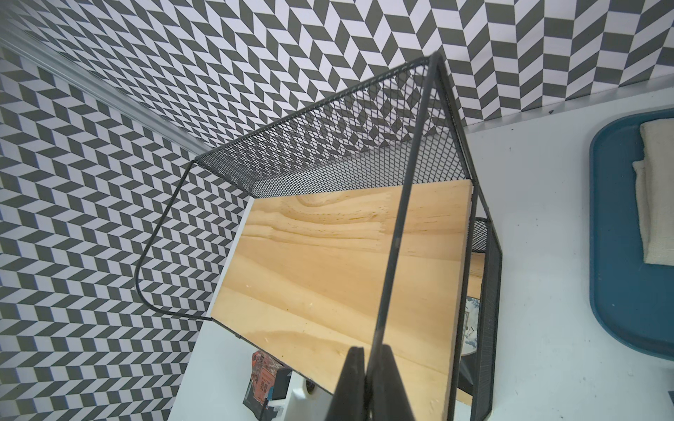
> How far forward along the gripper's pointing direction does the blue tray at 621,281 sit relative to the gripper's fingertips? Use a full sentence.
The axial distance from the jaws to the blue tray at 621,281 is 11.7 cm.
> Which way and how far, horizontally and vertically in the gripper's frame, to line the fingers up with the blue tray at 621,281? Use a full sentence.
To center the blue tray at 621,281 on the tool axis, the gripper moves 25.8 cm right and 6.5 cm down.
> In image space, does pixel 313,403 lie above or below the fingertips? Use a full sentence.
In the picture, pixel 313,403 is below the fingertips.
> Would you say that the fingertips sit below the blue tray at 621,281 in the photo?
Yes.
